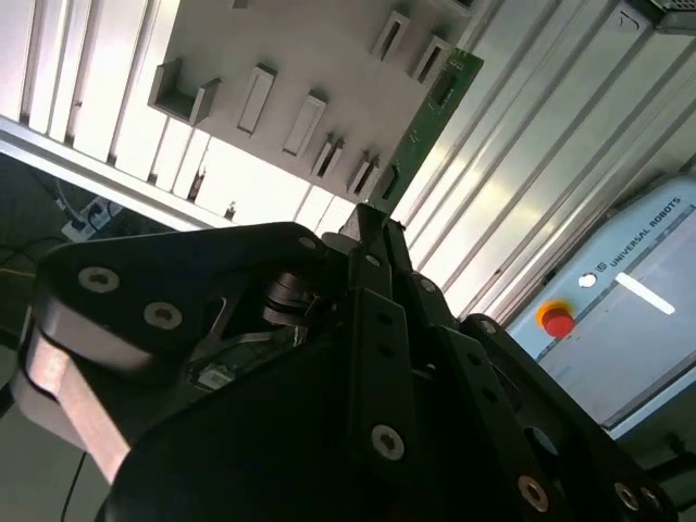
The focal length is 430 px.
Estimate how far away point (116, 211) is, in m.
1.299
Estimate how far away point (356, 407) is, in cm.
6.9
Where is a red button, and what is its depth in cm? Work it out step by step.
Position in the image: (559, 323)
Opposite edges: (546, 311), (569, 334)
Apparent size = sqrt((569 - 546)**2 + (334 - 311)**2) = 33 px
Real size ~ 3.2 cm
Depth = focal length * real size / apparent size = 430 * 3.2 / 33 = 41.7 cm
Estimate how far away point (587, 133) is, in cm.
38.2
